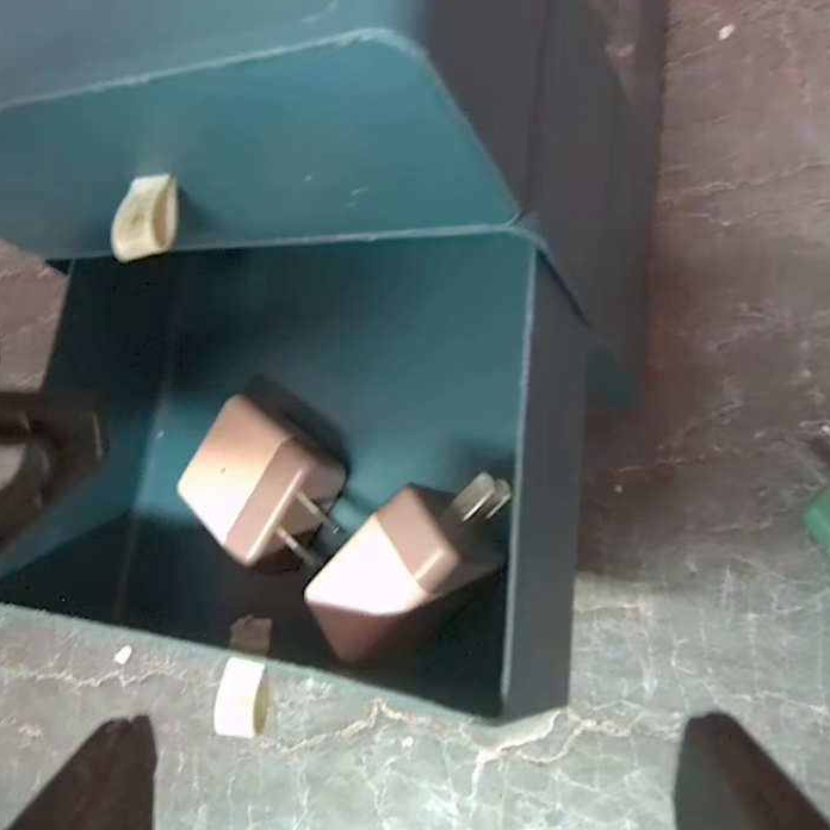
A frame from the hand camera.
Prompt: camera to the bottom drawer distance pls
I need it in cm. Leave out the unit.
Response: 28.8

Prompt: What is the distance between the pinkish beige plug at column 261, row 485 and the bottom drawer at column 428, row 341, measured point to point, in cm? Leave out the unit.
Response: 7.4

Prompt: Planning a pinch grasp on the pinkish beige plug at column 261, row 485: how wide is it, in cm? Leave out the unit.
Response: 5.0

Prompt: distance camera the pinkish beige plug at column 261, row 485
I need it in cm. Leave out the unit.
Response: 26.7

